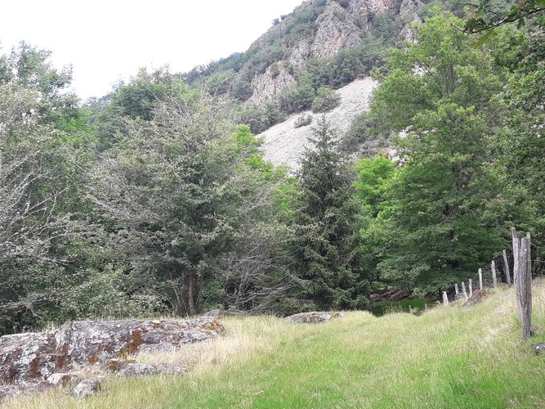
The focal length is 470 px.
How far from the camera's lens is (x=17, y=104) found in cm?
2149

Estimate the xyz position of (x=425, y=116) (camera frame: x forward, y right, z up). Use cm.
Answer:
(2599, 865, 496)

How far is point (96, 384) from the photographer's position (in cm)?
892

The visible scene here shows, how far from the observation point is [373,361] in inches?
395

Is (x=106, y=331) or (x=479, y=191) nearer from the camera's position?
(x=106, y=331)

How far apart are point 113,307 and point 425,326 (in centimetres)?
1150

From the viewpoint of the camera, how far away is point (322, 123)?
27744 millimetres

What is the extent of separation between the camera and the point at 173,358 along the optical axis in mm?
10883

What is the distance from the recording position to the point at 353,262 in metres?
28.5

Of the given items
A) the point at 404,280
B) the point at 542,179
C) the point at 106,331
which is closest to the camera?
the point at 106,331

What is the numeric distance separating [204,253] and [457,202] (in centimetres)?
1429

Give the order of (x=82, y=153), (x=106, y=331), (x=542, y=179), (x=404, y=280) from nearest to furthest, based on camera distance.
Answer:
1. (x=106, y=331)
2. (x=542, y=179)
3. (x=82, y=153)
4. (x=404, y=280)

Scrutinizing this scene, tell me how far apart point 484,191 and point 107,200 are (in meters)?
20.3

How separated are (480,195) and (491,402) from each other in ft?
72.2

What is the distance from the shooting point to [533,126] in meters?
15.7

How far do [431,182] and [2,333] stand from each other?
2200 cm

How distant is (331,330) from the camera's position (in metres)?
15.6

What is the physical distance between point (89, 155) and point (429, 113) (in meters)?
18.1

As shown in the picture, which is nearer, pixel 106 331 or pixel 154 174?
pixel 106 331

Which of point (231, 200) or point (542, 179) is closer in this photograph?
point (542, 179)

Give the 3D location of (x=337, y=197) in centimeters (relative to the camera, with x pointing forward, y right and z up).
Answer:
(2747, 384, 40)

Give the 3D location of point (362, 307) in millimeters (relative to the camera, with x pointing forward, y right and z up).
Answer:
(28697, 5605, -6353)

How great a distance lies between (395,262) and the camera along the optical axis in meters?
27.7
